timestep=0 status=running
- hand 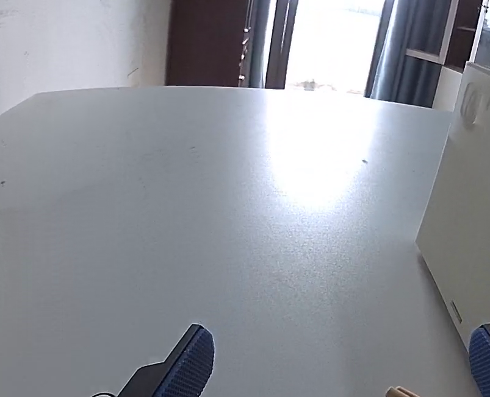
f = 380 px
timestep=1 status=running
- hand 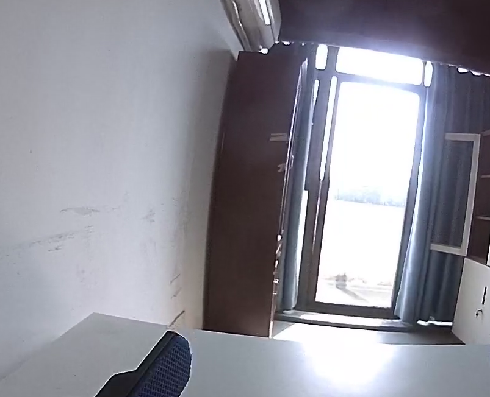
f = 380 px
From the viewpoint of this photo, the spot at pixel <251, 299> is 2.32m away.
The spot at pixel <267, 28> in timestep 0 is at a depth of 2.83m.
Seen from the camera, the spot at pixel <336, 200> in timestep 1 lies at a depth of 3.31m.
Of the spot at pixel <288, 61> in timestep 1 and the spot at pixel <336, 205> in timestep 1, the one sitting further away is the spot at pixel <336, 205> in timestep 1.
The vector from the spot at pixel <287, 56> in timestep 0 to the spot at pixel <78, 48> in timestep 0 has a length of 2.30m.
